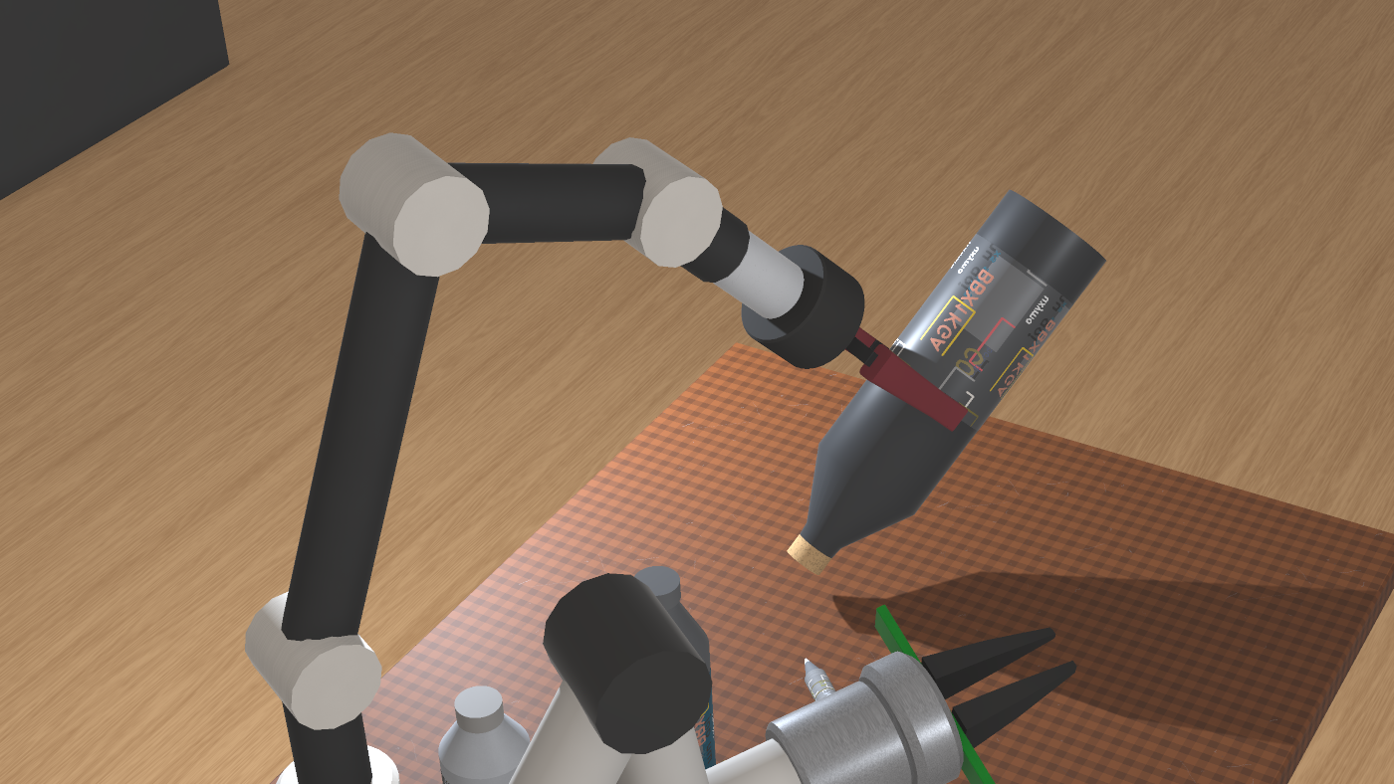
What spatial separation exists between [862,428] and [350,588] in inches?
16.52

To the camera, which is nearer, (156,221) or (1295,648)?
(1295,648)

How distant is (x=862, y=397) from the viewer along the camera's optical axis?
1.615m

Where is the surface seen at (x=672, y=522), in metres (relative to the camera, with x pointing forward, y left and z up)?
(1.738, 0.019, -0.103)

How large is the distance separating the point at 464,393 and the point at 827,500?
1.609 meters

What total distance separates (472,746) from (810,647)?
1.039 feet

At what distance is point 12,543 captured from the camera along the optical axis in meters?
2.918

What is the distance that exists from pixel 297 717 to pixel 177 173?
8.324ft

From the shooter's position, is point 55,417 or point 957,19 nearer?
point 55,417

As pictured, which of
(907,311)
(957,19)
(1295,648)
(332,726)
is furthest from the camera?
(957,19)

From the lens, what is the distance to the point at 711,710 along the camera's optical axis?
4.747 feet

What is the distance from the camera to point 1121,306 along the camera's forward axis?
3278 mm

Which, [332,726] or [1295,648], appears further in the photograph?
[1295,648]

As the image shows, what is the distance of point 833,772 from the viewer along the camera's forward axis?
1193mm

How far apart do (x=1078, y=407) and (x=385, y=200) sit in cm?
194.7

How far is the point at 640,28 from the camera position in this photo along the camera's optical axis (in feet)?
13.653

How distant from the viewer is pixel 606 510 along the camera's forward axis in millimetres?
1755

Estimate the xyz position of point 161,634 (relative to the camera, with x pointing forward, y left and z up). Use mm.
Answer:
(2750, 665, -301)

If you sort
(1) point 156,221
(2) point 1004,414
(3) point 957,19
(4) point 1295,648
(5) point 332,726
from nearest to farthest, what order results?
(5) point 332,726
(4) point 1295,648
(2) point 1004,414
(1) point 156,221
(3) point 957,19

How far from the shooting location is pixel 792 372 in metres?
1.907

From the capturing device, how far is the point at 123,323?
336.5 centimetres

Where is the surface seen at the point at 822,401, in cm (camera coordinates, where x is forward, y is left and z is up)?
(186.8, -10.6, -0.8)

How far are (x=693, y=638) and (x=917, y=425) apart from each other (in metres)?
0.276
